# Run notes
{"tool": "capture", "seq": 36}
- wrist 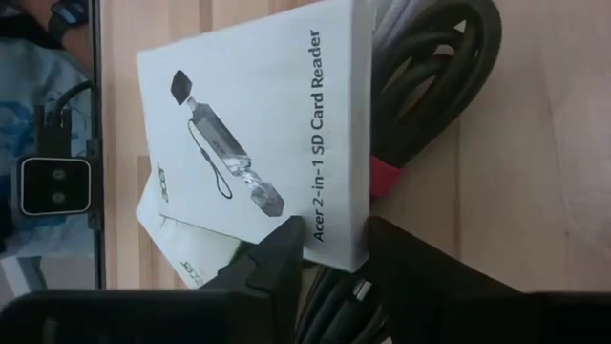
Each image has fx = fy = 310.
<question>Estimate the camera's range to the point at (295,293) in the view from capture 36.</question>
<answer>Roughly 8.5 centimeters</answer>
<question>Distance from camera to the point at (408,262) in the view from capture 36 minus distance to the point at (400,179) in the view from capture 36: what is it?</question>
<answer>Roughly -5.6 centimeters</answer>
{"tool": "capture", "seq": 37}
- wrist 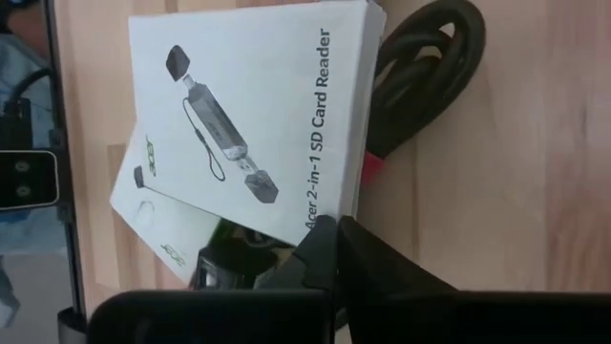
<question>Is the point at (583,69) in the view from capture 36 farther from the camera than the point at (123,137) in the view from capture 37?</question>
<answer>No</answer>
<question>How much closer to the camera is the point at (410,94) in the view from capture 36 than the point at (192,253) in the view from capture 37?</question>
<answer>6.7 centimeters</answer>
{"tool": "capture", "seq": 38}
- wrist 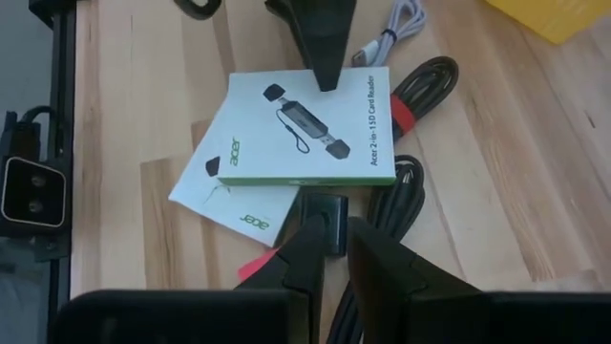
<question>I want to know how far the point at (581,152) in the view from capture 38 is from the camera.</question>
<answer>Roughly 23.8 centimeters</answer>
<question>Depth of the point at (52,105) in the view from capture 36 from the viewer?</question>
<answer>Roughly 25.1 centimeters</answer>
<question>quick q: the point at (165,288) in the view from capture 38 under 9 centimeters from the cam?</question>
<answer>No</answer>
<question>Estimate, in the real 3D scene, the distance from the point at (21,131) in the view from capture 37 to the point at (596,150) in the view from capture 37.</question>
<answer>Roughly 34.7 centimeters</answer>
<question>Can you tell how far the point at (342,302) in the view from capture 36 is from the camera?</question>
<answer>Roughly 11.8 centimeters</answer>
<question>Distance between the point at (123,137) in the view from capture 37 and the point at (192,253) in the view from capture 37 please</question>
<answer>Roughly 10.9 centimeters</answer>
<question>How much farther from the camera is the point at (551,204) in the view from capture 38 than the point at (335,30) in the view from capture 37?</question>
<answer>12.7 centimeters</answer>
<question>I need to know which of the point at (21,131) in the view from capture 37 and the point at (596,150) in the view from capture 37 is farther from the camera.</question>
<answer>The point at (21,131) in the view from capture 37</answer>
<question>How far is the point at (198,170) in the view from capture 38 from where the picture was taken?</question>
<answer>Roughly 22.6 centimeters</answer>
